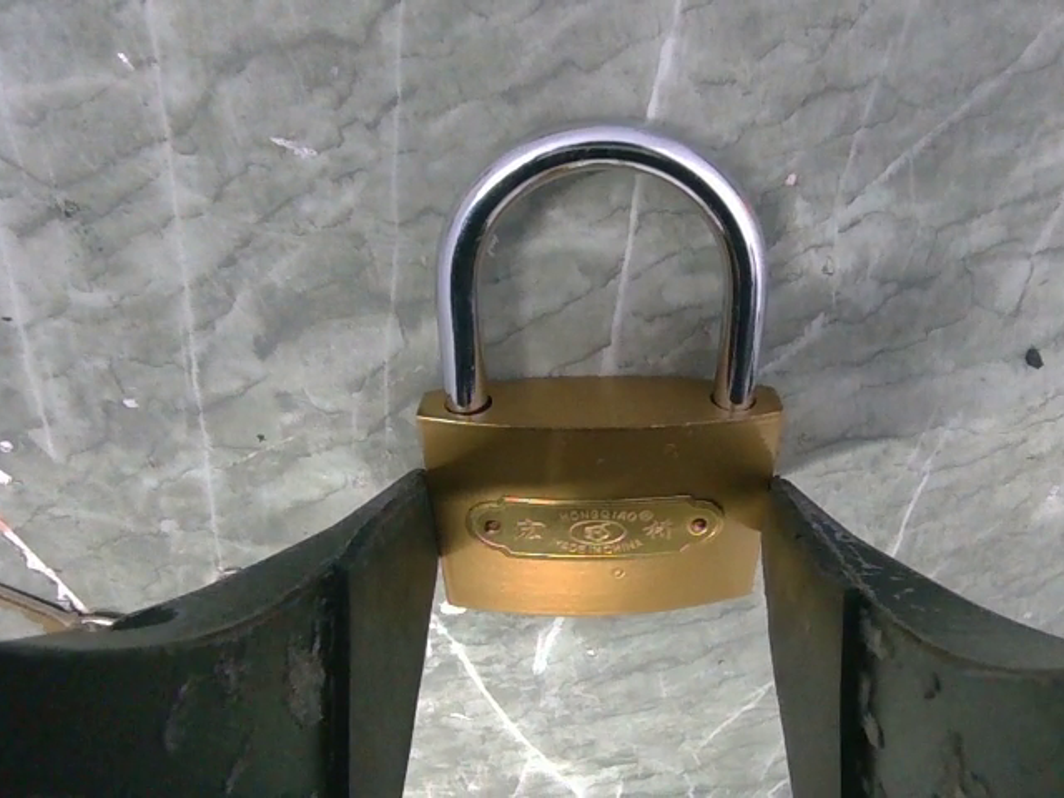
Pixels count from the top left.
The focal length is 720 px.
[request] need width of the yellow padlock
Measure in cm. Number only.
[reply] 5.6
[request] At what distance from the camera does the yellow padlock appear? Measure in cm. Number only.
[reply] 13.4
